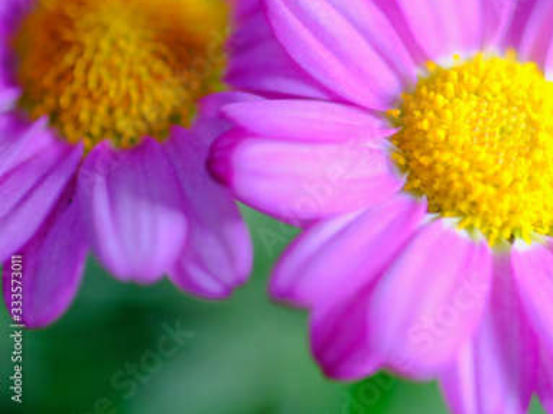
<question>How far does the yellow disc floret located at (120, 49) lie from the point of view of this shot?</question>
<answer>The camera is 8.8 cm from the yellow disc floret located at (120, 49).</answer>
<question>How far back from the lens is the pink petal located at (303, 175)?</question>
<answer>That's 7.4 cm.</answer>
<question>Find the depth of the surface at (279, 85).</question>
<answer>It's about 8.2 cm away.</answer>
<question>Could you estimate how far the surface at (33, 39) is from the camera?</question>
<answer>The surface at (33, 39) sits about 9.0 cm away.</answer>
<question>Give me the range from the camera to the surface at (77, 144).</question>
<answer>It's 8.6 cm away.</answer>
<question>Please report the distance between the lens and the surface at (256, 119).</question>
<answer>I'd estimate 7.4 cm.</answer>
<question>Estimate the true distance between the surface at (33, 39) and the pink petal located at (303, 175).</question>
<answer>My estimate is 2.9 cm.</answer>
